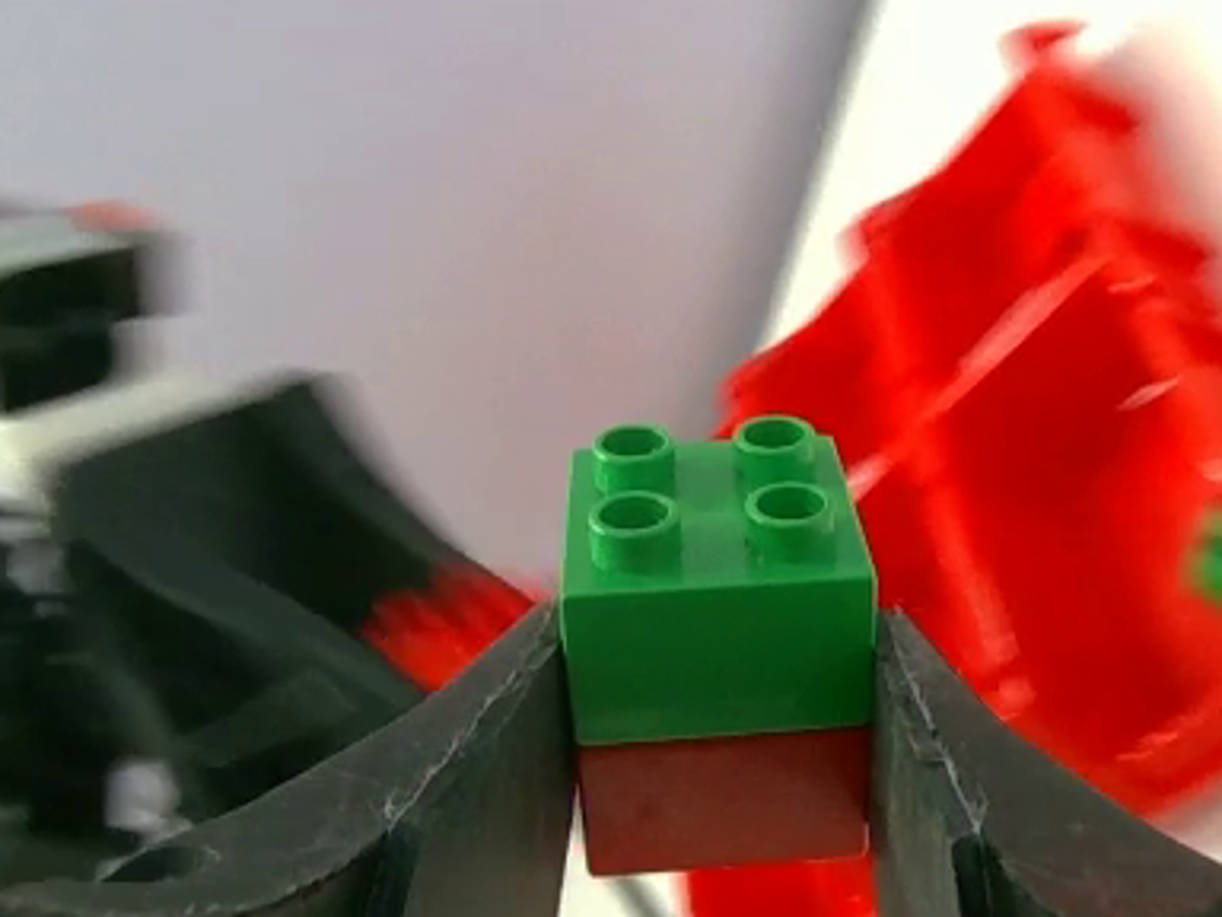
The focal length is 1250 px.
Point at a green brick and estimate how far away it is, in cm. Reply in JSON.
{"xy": [720, 584], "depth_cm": 12.6}
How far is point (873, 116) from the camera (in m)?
0.773
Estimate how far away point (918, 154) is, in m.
0.722
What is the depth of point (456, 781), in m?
0.092
